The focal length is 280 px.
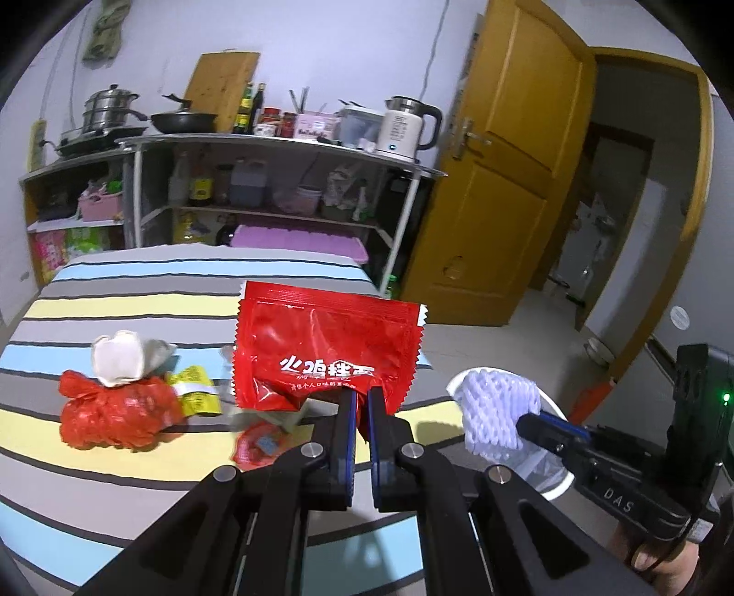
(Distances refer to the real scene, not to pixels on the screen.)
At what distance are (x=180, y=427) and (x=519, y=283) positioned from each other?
169.7 centimetres

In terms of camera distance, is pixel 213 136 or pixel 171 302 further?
pixel 213 136

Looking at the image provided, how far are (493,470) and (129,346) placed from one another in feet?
0.74

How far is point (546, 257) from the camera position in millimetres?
2452

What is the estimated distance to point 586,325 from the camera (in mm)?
2009

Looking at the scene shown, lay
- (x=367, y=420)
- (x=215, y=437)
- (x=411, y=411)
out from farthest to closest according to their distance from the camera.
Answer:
1. (x=411, y=411)
2. (x=215, y=437)
3. (x=367, y=420)

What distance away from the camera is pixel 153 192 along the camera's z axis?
82.8 cm

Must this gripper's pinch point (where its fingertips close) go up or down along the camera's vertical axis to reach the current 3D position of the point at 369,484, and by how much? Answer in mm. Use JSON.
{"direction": "down", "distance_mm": 96}

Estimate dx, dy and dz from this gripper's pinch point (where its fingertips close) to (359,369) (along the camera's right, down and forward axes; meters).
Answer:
(-0.002, -0.011, 0.003)

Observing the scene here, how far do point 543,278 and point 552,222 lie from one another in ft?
5.28

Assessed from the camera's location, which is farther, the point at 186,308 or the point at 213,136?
the point at 213,136

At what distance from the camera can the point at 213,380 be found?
0.24m

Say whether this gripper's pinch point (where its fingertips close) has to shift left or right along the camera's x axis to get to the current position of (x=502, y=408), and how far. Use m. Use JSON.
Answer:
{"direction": "right", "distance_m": 0.092}

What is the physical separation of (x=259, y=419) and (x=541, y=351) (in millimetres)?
1843

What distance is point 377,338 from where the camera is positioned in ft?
0.45

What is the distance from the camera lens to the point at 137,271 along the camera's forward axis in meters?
0.33

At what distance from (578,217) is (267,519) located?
138.55 inches

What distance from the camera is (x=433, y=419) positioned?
27.0cm

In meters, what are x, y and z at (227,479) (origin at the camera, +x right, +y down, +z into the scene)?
(-0.038, 0.044, 0.063)

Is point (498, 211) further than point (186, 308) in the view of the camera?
Yes

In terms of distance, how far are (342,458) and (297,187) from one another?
51.23 inches

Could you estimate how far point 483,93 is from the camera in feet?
2.57

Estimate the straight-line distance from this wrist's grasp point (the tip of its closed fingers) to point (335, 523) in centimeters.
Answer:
11.8

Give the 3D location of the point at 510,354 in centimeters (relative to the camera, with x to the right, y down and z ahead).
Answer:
(82.1, 18.9, 143.1)

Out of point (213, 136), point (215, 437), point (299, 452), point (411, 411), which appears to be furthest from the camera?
point (213, 136)

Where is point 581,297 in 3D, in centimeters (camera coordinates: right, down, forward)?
(281.7, -30.2, 284.8)

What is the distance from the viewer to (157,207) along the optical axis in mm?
898
